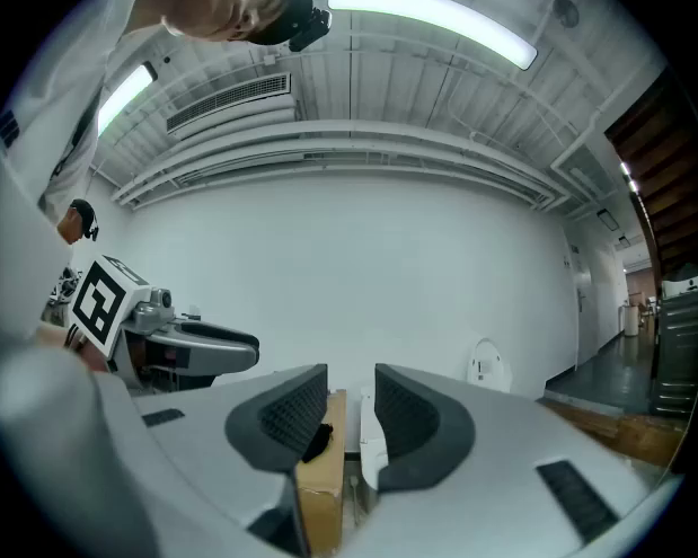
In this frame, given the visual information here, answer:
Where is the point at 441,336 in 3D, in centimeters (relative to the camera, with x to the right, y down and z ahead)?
(71.8, 44.7, 118.7)

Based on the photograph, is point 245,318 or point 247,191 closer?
point 245,318

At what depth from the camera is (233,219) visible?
1397 mm

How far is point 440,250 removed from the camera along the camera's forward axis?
1.34 meters

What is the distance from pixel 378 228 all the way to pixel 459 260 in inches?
30.11

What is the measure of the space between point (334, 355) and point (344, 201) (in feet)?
4.18

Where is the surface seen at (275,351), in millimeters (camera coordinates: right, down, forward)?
(-546, 538, 1152)

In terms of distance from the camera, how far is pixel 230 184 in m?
1.49

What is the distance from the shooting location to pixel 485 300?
1248 mm

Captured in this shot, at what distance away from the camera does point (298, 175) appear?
1496 millimetres

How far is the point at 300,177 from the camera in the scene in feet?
4.89

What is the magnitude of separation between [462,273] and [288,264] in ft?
4.79

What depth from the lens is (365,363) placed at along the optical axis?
1145mm

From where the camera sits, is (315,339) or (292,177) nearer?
(315,339)

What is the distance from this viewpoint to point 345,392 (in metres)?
1.05

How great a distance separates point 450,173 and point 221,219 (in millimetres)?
2272

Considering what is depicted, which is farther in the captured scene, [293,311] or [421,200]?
[421,200]
